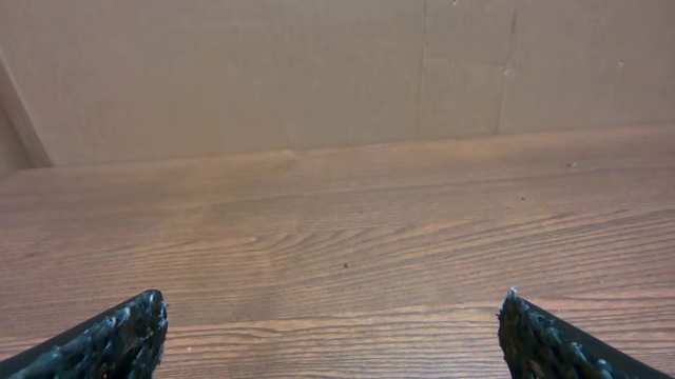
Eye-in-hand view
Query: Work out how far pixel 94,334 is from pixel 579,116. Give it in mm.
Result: 748 millimeters
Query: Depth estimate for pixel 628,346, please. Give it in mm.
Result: 255 millimeters
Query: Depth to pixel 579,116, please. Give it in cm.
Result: 61.5 centimeters
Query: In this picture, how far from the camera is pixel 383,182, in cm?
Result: 49.0 centimeters
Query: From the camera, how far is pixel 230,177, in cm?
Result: 53.8 centimeters
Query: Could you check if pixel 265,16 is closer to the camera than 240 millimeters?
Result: no
